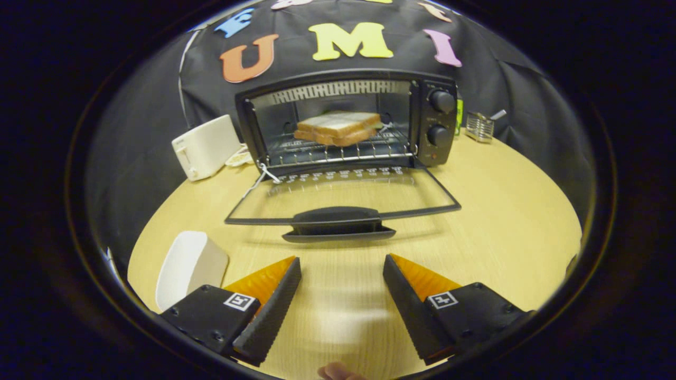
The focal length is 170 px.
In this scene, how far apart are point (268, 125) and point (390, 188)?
237 mm

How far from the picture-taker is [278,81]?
170mm

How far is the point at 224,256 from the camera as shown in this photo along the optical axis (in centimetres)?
14.8

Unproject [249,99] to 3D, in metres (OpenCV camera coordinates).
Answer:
(-0.136, -0.155, 0.183)

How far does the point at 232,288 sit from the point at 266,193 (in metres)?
0.207

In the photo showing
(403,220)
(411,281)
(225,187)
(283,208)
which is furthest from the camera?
(225,187)

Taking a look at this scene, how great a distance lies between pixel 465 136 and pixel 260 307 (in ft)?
2.055

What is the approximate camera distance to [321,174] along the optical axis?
289mm

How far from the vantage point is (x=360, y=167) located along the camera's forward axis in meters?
0.273

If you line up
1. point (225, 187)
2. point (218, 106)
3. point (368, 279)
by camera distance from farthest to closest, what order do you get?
point (218, 106)
point (225, 187)
point (368, 279)

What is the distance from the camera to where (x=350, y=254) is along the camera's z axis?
162 millimetres

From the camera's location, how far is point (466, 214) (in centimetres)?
17.9

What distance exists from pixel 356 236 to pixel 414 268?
0.195 ft

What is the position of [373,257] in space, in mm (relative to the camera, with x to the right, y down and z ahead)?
(30, 74, 156)

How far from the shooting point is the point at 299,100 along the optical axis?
9.87 inches

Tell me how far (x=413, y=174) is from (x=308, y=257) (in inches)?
8.41

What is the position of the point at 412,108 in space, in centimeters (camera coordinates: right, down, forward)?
(9.9, -13.7, 19.9)

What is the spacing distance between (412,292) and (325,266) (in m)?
0.094

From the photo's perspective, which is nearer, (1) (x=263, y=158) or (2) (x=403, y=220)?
(2) (x=403, y=220)

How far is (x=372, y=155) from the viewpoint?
26.3 cm

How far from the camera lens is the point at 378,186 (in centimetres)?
25.1
